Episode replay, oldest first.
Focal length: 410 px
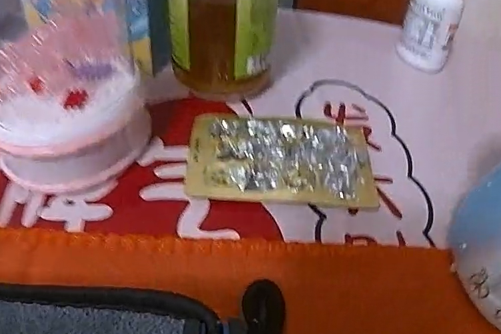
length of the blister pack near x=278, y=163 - 11.8 cm.
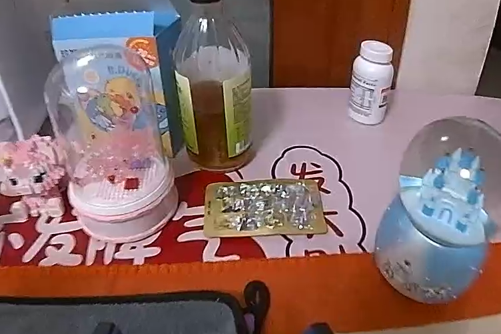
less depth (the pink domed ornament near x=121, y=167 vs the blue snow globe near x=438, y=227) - The blue snow globe.
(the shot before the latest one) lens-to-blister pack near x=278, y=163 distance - 24.6 cm.
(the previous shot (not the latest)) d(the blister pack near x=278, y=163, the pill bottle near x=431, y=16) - 21.4 cm.
